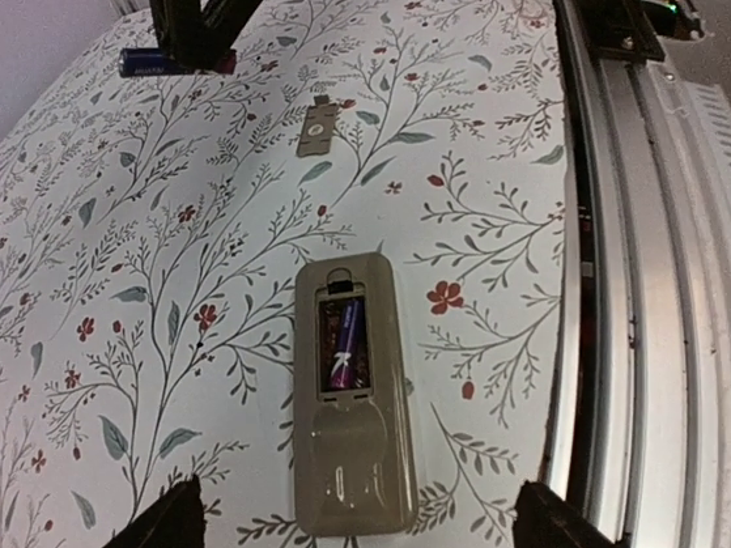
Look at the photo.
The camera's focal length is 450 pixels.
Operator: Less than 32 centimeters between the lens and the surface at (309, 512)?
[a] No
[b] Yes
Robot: b
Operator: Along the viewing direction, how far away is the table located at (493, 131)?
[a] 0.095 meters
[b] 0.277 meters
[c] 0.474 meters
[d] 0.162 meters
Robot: b
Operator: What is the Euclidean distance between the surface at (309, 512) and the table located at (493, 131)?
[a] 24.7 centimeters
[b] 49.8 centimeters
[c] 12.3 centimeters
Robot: a
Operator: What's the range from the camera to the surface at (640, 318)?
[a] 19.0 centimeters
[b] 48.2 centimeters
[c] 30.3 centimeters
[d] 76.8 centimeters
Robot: a
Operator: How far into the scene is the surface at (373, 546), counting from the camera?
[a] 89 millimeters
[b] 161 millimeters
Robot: b
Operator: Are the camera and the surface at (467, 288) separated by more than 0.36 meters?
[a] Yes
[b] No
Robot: b
